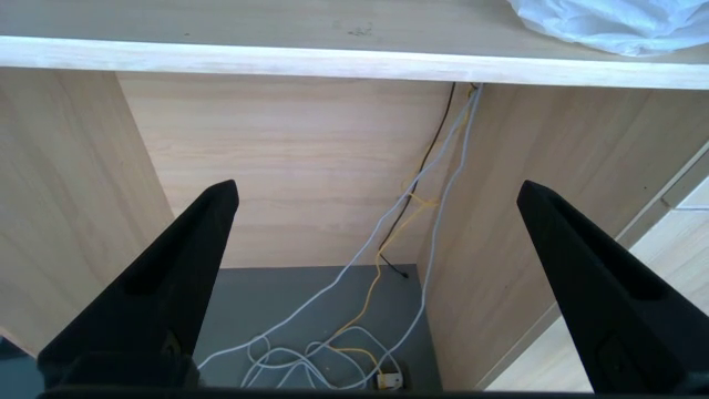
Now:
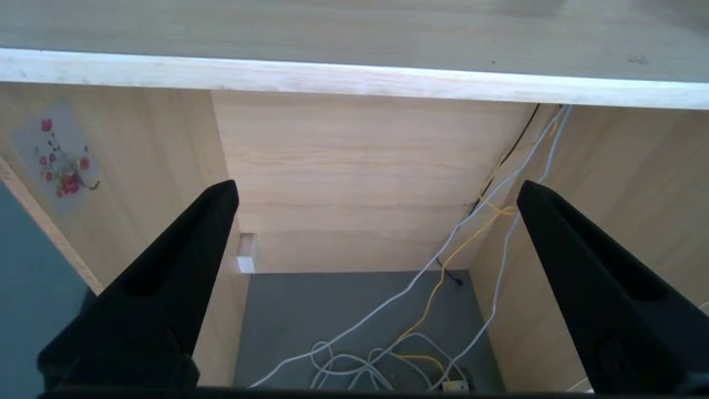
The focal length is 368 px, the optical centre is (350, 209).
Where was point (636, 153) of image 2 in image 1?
[524, 140]
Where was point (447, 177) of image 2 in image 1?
[374, 170]
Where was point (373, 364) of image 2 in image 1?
[309, 357]
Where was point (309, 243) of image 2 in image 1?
[249, 236]
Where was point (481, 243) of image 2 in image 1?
[423, 237]
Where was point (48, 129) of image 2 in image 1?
out of view
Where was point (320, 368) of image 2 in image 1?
[255, 361]
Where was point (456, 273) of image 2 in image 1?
[401, 267]
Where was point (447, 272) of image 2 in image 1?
[390, 265]
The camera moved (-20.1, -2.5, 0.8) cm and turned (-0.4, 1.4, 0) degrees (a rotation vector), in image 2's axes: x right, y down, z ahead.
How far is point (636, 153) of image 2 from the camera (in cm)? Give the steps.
In image 1: (524, 140)
Lens distortion: small
Corrected for the turn = (524, 140) rotated by (0.4, -1.4, 0) degrees = (513, 138)
Shift in x = 513 - 636 = -123 px
Pixels from centre = 513 - 350 = 163 px
Depth = (focal length * move right - pixels from centre * move ahead) / shift = (368 * (-20.1) - 163 * 0.8) / (-123) = (-7396.8 - 130.4) / (-123) = -7527.2 / (-123) = 61.2 cm
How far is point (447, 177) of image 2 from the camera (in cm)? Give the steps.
In image 1: (374, 170)
Lens distortion: small
Corrected for the turn = (374, 170) rotated by (0.4, -1.4, 0) degrees = (365, 167)
Shift in x = 365 - 447 = -82 px
Pixels from centre = 365 - 350 = 15 px
Depth = (focal length * move right - pixels from centre * move ahead) / shift = (368 * (-20.1) - 15 * 0.8) / (-82) = (-7396.8 - 12) / (-82) = -7408.8 / (-82) = 90.4 cm
